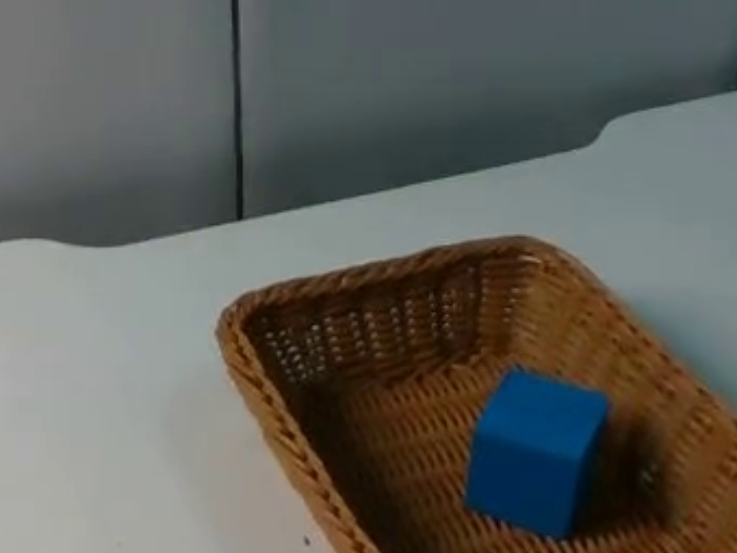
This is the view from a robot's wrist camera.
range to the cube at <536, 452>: 58.1 cm.
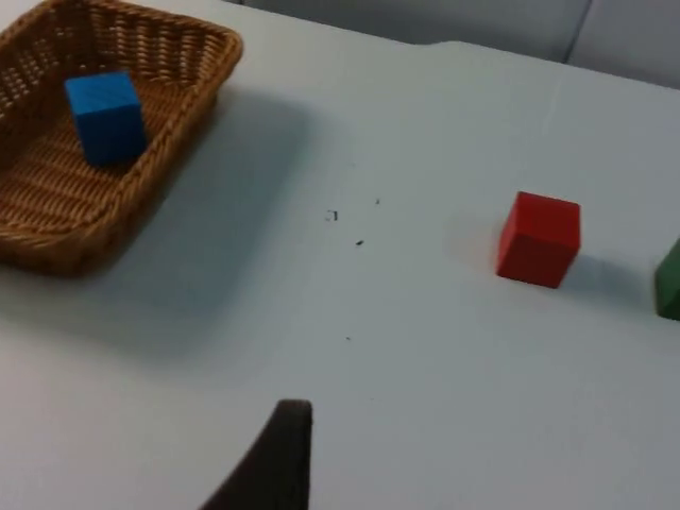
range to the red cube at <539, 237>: 47.7 cm.
